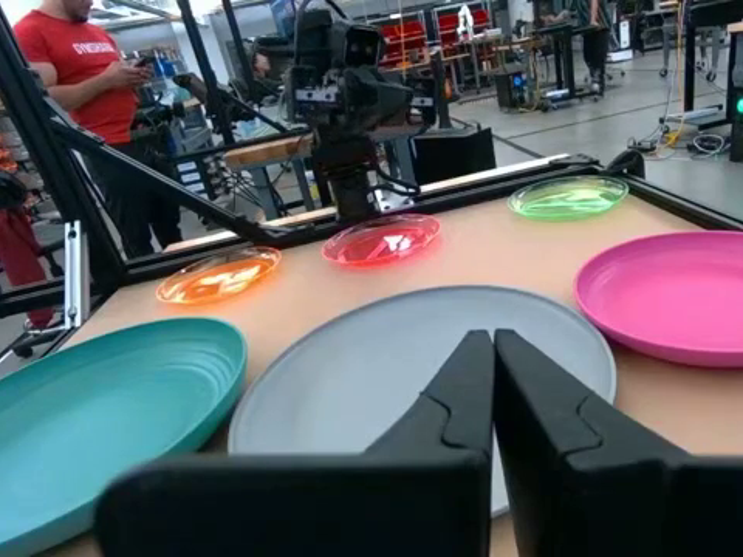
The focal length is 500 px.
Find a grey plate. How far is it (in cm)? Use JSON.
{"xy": [344, 381], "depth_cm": 38.5}
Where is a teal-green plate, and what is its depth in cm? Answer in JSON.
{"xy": [124, 399], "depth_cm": 43.9}
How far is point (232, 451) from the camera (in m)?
0.315
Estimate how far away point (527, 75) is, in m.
5.167
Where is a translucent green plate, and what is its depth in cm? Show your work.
Location: (565, 198)
Endpoints: (510, 204), (625, 193)
Apparent size = √((625 − 510)² + (204 − 193)²) = 116 px
Real size ≈ 15.8 cm
Distance from the camera = focal length × real size ÷ apparent size = 500 × 15.8 ÷ 116 = 68.1 cm
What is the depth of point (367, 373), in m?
0.393
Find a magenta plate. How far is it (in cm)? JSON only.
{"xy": [709, 299], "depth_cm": 41.0}
